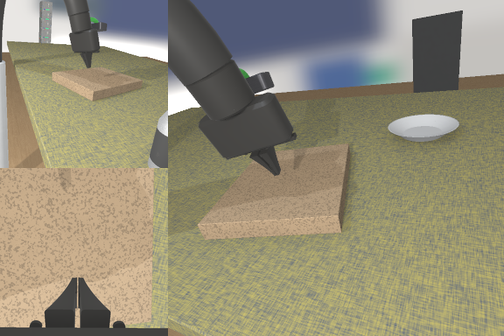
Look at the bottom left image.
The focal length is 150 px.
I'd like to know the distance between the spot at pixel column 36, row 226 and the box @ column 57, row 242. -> About 0.026 metres
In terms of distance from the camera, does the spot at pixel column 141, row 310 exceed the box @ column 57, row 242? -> Yes
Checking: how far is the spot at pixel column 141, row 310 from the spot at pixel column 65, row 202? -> About 0.150 metres
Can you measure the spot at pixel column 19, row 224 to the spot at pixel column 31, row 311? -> About 0.088 metres
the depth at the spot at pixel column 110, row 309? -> About 0.170 metres
